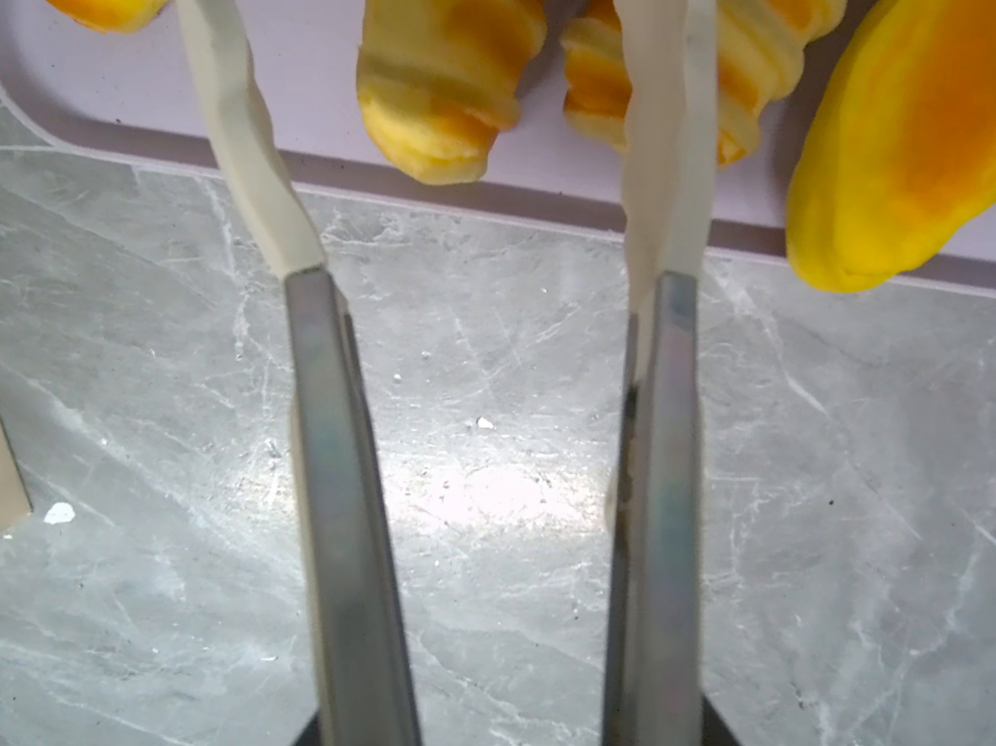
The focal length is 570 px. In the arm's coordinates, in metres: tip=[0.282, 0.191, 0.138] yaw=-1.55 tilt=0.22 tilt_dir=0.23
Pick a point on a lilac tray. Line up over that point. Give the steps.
Lilac tray: at (100, 93)
Spot straight below the gripper: (520, 418)
Error right in the picture ≈ -0.139 m
Error up in the picture ≈ 0.108 m
Picture right, in the arm's axes = (cos(yaw), sin(yaw)) = (cos(-1.55), sin(-1.55)) = (0.021, -1.000)
Picture up, in the arm's axes = (-sin(yaw), cos(yaw)) = (1.000, 0.021)
Move = error right × picture right + error up × picture up = -0.139 × (0.021, -1.000) + 0.108 × (1.000, 0.021) = (0.105, 0.141) m
New position = tip + move = (0.282, 0.191) + (0.105, 0.141) = (0.387, 0.332) m
Distance to move = √(0.105² + 0.141²) = 0.176 m
Lined up to begin with (within 0.02 m)? 0.176 ≥ 0.02, so no
